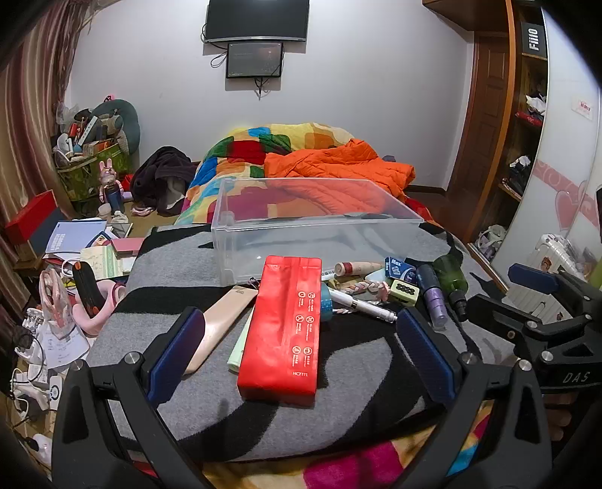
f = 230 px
Need to know the nearer one: the point at (199,232) or the point at (442,308). Answer in a sentence.
The point at (442,308) is closest.

Please identify which of the point at (372,107) and the point at (300,47) is nearest the camera. Answer in a sentence.
The closer one is the point at (300,47).

I'd like the distance from the camera to the point at (330,89). Tell me briefly.
Estimated at 1.52 meters.

The point at (372,107) from the point at (249,94), distance? Answer in a sentence.
My estimate is 1.01 meters.

For this image, is the camera closer to the point at (249,94) or not, when compared with the point at (237,289)? (yes/no)
No.

How long would a straight line from the point at (330,89) to the point at (237,289) be? Tell me briefly.
Around 1.83 meters, point to point.

How long would a straight line from the point at (442,308) to the point at (199,232) be? Tell me briefly.
Roughly 0.35 meters.

